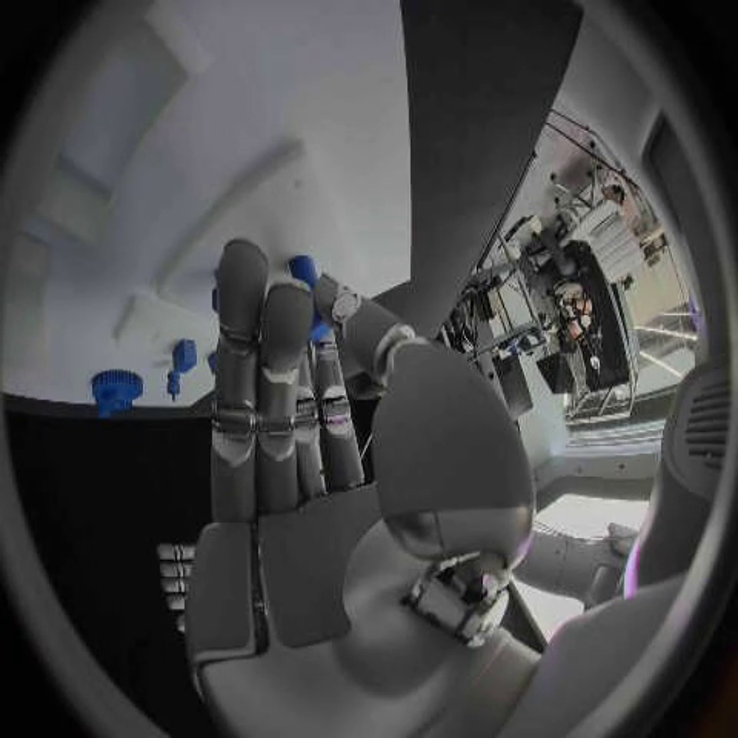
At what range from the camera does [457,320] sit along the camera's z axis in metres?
1.219

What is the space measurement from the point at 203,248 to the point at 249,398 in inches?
2.84

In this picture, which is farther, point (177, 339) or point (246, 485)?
point (177, 339)

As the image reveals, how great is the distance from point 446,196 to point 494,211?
0.070m

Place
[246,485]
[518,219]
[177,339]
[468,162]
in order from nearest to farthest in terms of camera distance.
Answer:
[246,485]
[468,162]
[177,339]
[518,219]

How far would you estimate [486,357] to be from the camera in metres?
1.091

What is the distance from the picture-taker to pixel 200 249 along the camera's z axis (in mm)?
82

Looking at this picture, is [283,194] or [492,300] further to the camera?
[492,300]

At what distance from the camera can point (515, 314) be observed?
260.1 cm

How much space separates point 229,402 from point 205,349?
5.70 inches

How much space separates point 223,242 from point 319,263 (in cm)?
6.7

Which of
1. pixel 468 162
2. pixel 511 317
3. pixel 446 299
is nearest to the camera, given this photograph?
pixel 468 162

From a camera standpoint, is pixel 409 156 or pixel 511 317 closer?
pixel 409 156

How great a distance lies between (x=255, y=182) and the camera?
0.070 metres

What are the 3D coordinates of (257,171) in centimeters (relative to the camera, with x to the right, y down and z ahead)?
(-4.7, -6.9, 6.8)

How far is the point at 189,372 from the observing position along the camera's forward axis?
0.191 metres

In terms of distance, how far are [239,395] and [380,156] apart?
11.2cm

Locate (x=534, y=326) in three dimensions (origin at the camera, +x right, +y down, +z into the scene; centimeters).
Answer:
(100.7, -19.7, 96.8)

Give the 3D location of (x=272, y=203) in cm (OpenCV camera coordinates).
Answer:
(-4.4, -6.3, 8.2)

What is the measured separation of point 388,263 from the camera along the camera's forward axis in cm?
17.7

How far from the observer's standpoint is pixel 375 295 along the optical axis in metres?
0.228

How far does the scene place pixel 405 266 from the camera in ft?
0.637

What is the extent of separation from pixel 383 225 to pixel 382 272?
0.056 metres
